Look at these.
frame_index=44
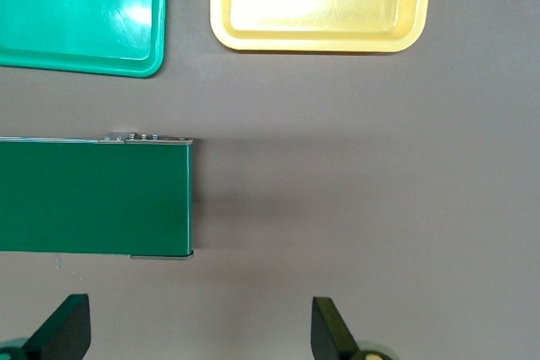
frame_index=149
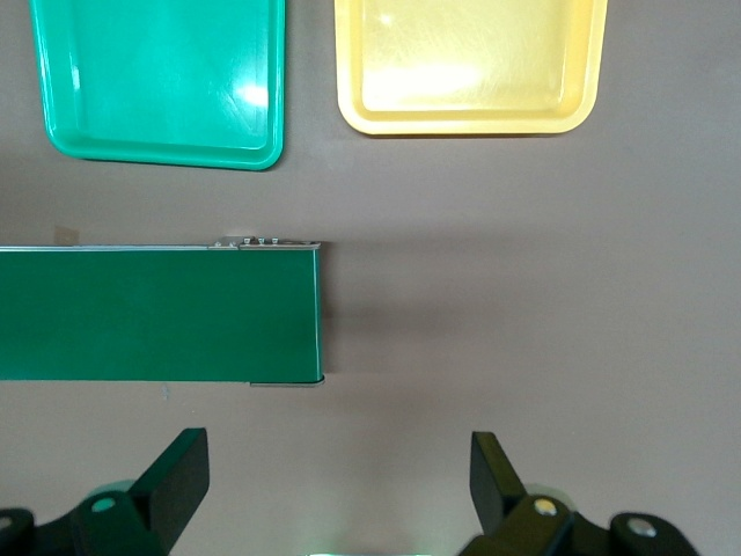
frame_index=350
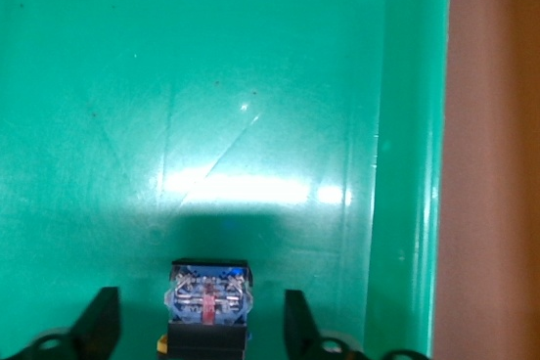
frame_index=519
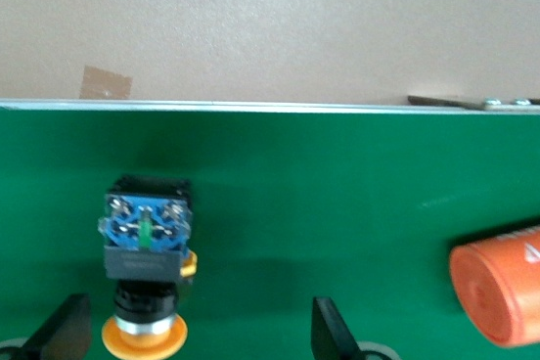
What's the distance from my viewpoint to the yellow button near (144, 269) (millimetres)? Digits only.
145
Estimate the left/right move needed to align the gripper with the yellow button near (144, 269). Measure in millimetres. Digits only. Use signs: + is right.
-22
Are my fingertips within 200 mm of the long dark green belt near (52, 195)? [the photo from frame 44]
No
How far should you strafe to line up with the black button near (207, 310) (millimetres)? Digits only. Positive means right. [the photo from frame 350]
+2
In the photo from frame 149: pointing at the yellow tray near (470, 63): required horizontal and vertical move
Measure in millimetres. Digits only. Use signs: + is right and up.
+117, +251
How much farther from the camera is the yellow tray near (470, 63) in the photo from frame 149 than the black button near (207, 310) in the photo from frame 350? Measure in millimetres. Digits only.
317
